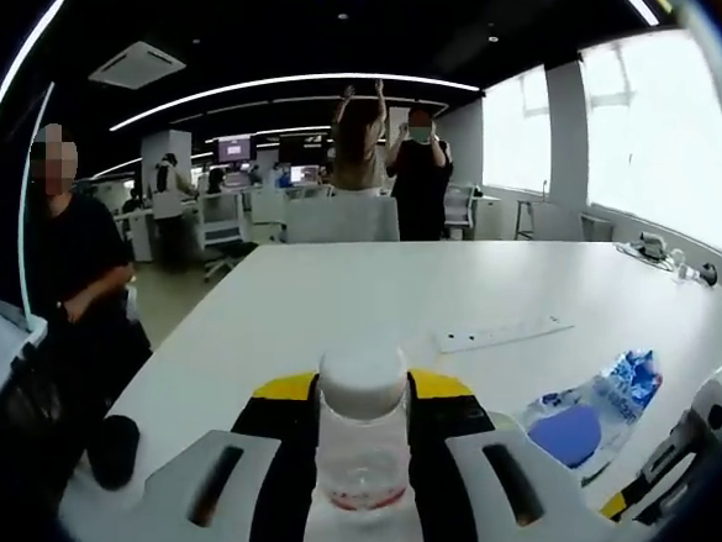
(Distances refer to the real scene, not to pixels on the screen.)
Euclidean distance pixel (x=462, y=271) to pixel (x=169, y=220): 3368 mm.
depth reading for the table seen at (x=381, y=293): 542 mm.
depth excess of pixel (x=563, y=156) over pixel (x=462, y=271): 1437 mm.
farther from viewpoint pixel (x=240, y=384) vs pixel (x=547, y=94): Pixel (x=547, y=94).
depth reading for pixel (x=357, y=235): 1006 mm.
